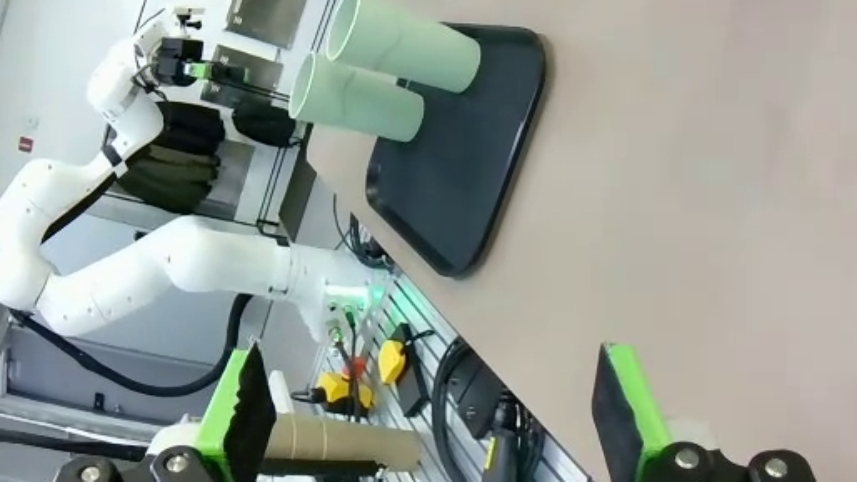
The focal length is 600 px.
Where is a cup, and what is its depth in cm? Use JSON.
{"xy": [374, 34], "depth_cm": 59.8}
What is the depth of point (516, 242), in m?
0.54
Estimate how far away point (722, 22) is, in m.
0.37
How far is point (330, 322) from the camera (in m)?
1.10
